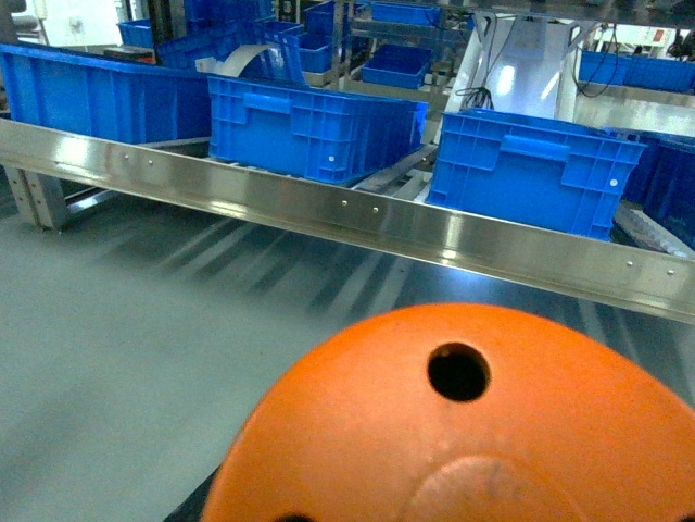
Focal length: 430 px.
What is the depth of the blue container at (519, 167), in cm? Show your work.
Physical span ≈ 30.0 cm
Endpoints: (439, 150), (623, 189)
Span in the image = √((623 - 439)² + (189 - 150)²) = 188 px
Depth = focal length · physical span / span in the image = 430 · 30.0 / 188 = 68.6 cm
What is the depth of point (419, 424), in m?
0.07
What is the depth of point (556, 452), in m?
0.06
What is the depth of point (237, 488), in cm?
6.4
